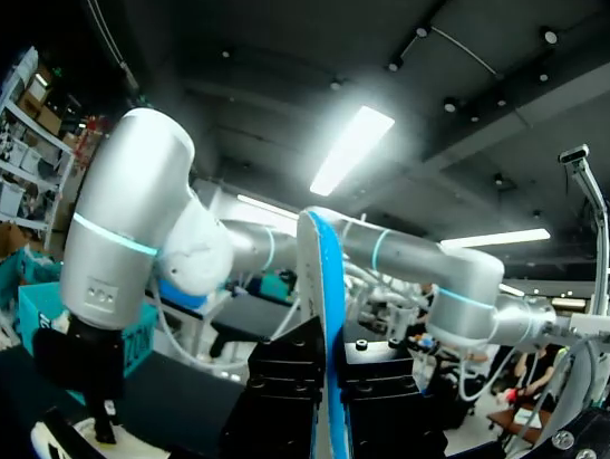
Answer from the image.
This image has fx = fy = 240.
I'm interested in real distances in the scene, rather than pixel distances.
Query: distance between the spot at (310, 55) and the spot at (281, 47)? Answer in a sentence.
Result: The distance from the spot at (310, 55) to the spot at (281, 47) is 1 ft.
Query: Quick one: depth of the spot at (322, 65)? Answer in a sentence.
Result: The depth of the spot at (322, 65) is 6 ft.
Query: how far is the spot at (300, 201) from the spot at (194, 410) in real life
Answer in a sentence.
Result: A string stretched from the spot at (194, 410) to the spot at (300, 201) would measure 13 ft.
Query: What depth does the camera see the spot at (290, 189) at? Answer in a sentence.
Result: The z-distance from the camera to the spot at (290, 189) is 15 ft.
Query: Depth to the spot at (438, 150), please. Answer in a sentence.
Result: The spot at (438, 150) lies at roughly 7 ft from the camera.
Query: Is the spot at (300, 201) further back in the scene than the spot at (281, 47)?
Result: yes
Query: camera to the spot at (310, 55) distance pls
Answer in a sentence.
Result: Measured from the camera, the spot at (310, 55) is 6 ft away.
